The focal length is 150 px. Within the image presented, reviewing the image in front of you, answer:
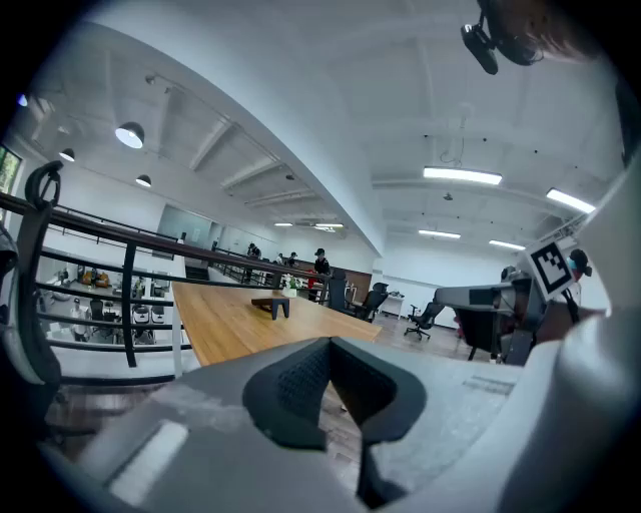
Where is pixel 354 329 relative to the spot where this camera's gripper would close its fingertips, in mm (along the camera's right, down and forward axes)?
(169, 358, 746)

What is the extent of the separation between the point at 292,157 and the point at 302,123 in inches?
17.71

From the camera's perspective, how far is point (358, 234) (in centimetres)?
360.9

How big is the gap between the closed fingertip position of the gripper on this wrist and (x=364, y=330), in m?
0.88

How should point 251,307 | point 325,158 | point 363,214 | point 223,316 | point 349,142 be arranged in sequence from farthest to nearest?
point 363,214
point 349,142
point 325,158
point 251,307
point 223,316

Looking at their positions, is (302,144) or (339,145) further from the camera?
(339,145)

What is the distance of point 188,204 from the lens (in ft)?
13.00

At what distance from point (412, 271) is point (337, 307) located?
410.4 centimetres

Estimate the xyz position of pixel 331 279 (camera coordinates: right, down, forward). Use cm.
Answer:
(9.3, 26.3, 215.0)

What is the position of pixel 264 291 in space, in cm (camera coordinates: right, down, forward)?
(-52.4, 26.8, 127.0)

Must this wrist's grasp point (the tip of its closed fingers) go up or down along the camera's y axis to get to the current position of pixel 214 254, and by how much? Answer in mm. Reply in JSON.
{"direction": "up", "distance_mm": 96}

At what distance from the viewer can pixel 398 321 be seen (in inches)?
184.95

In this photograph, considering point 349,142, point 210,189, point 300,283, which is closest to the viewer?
point 300,283

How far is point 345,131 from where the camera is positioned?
2010 millimetres

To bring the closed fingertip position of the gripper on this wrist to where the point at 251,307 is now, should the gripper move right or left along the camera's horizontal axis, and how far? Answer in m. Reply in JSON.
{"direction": "left", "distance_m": 0.409}

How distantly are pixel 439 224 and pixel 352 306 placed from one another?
4.04 m

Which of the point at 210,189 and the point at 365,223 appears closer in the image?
the point at 365,223

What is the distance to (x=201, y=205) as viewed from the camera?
4330 mm

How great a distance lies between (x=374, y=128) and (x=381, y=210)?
2.59 metres

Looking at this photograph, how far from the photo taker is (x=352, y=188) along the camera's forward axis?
8.432ft

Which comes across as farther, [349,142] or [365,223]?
[365,223]

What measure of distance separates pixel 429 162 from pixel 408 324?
462.7cm

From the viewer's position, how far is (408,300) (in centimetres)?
488.3

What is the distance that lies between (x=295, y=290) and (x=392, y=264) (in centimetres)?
487.5

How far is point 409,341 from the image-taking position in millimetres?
3015

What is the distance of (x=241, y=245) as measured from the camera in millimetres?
5384

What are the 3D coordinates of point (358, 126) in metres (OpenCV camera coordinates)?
(0.562, -2.255, 2.028)
